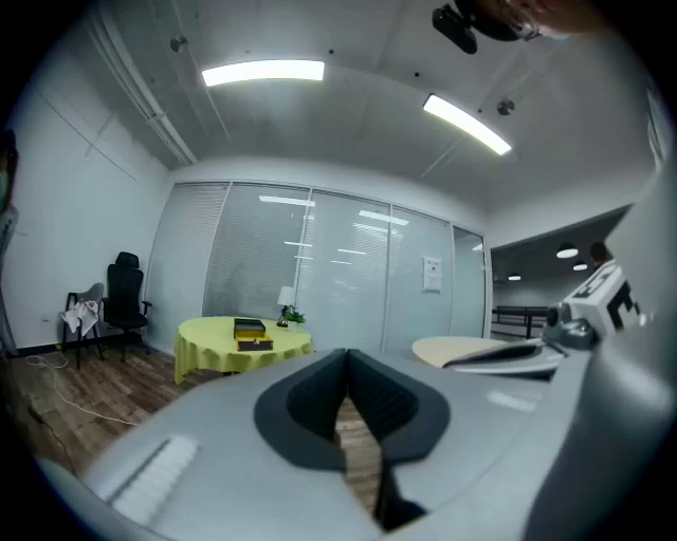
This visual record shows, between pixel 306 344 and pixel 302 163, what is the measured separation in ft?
7.341

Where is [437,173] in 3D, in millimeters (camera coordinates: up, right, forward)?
(1740, 1737, 2367)

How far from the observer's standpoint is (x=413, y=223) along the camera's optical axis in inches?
84.56

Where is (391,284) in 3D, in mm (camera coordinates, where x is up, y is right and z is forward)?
(-187, 644, 1958)

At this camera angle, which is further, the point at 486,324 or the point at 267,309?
the point at 486,324

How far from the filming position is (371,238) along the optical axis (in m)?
1.996

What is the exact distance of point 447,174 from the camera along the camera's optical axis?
97.04 inches

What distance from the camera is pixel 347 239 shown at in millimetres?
1935

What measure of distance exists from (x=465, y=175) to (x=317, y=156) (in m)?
2.871

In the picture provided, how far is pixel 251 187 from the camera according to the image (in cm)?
180.4

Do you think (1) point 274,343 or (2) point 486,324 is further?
(2) point 486,324

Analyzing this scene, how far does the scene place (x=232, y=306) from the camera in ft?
5.233

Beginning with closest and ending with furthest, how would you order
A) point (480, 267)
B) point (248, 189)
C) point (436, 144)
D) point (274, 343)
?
point (274, 343) → point (248, 189) → point (436, 144) → point (480, 267)

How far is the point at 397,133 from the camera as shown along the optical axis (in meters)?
2.060

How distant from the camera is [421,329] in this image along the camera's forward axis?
195.8 cm

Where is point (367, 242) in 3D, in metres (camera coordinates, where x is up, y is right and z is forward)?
(0.348, 0.336, 1.978)

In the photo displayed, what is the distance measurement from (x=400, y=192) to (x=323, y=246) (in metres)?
1.455

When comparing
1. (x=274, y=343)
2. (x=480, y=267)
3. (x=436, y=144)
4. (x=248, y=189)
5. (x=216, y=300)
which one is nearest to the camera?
(x=274, y=343)

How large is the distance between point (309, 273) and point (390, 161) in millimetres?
2167

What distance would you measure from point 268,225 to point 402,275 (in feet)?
5.892

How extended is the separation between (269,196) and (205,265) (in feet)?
3.831

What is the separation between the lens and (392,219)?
2.094 m

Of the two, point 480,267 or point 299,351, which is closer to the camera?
point 299,351
